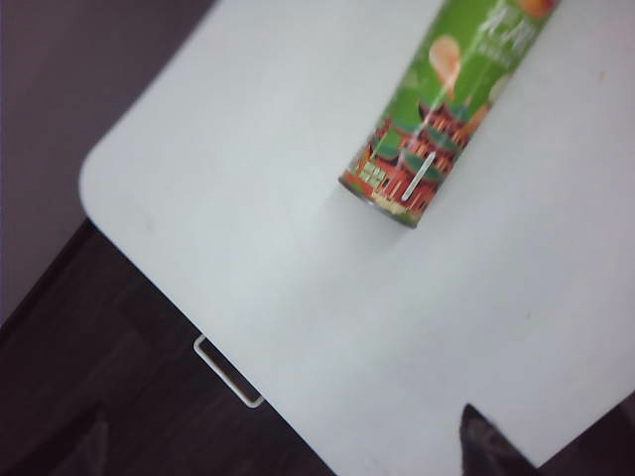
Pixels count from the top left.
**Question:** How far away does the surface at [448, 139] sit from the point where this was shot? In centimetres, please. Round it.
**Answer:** The depth is 29 cm.

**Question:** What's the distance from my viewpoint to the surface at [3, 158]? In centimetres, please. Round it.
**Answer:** Approximately 79 cm.

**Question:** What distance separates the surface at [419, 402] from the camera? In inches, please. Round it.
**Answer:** Estimated at 15 in.

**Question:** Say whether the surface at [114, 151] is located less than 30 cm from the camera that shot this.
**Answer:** nope

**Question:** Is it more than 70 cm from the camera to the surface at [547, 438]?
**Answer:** nope

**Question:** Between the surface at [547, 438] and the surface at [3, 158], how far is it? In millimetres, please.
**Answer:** It comes to 907 mm.

